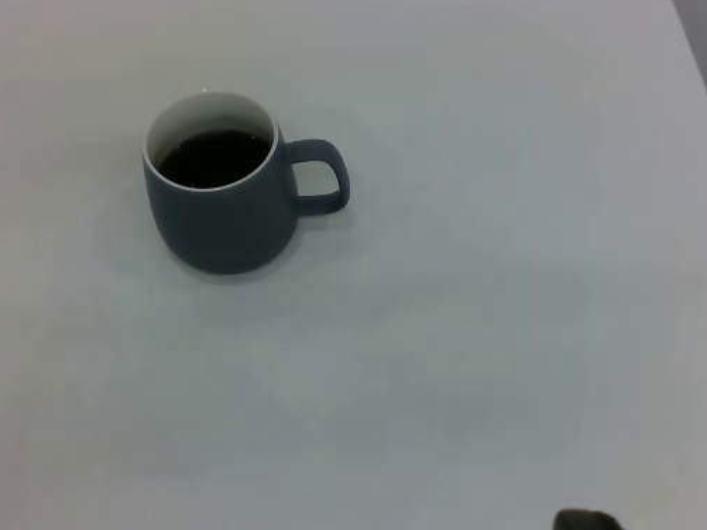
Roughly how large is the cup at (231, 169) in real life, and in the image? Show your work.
Physical size ~ 11.5 cm
Endpoints: (180, 100), (286, 244)
Apparent size = sqrt((286 - 180)**2 + (244 - 100)**2) = 179 px
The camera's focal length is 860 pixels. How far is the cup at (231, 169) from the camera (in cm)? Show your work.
Distance from the camera = focal length * physical size / apparent size = 860 * 11.5 / 179 = 55.3 cm
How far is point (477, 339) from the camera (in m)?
0.552
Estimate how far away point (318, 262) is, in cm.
58.3
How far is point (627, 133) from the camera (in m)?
0.644
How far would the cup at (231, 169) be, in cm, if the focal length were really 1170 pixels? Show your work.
Distance from the camera = focal length * physical size / apparent size = 1170 * 11.5 / 179 = 75.2 cm
